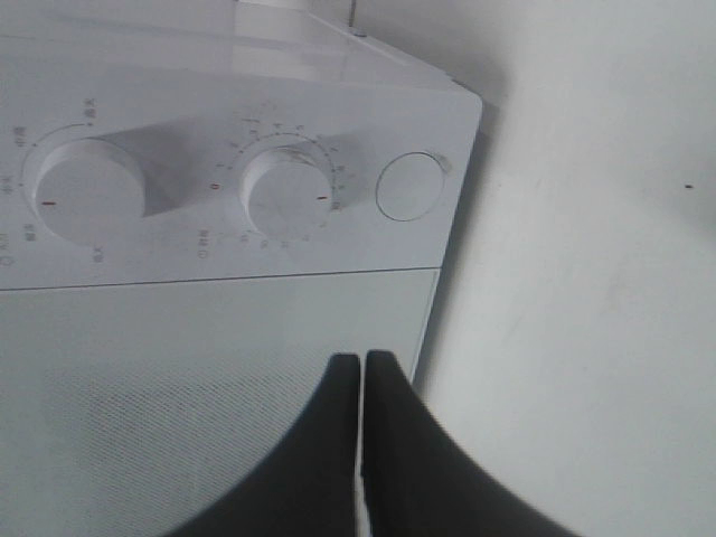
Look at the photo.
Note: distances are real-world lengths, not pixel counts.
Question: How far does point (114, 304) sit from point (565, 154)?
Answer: I get 8.0 in.

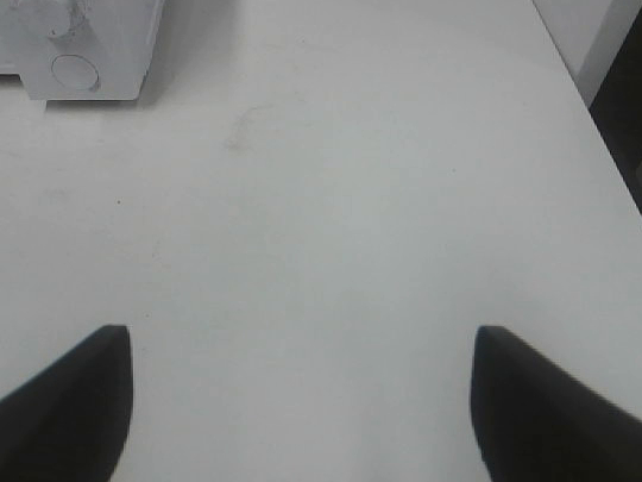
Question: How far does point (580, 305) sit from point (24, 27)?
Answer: I get 17.6 in.

